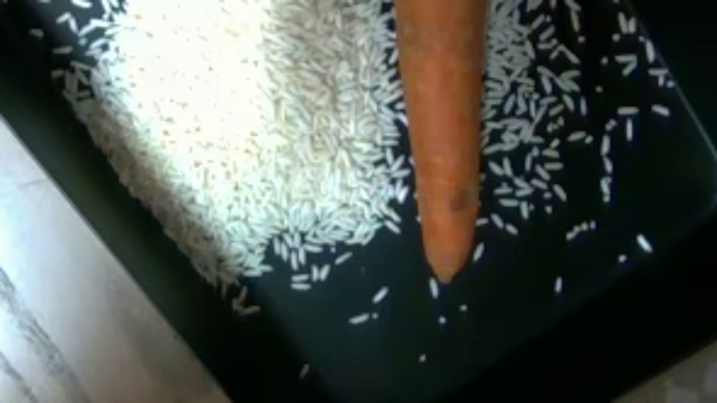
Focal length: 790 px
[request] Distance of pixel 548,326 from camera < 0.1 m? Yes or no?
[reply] no
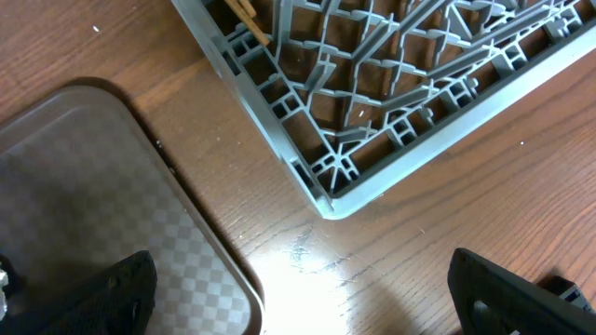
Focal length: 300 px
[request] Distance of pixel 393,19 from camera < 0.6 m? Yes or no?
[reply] yes
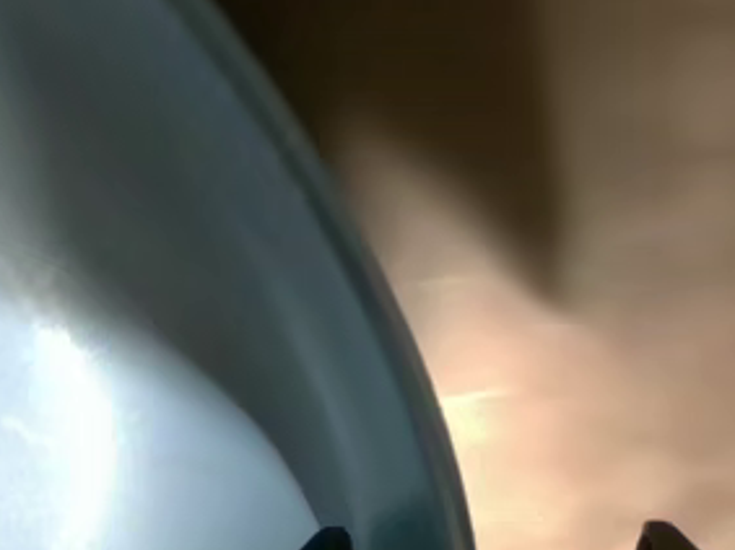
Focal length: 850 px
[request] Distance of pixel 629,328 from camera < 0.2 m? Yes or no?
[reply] yes
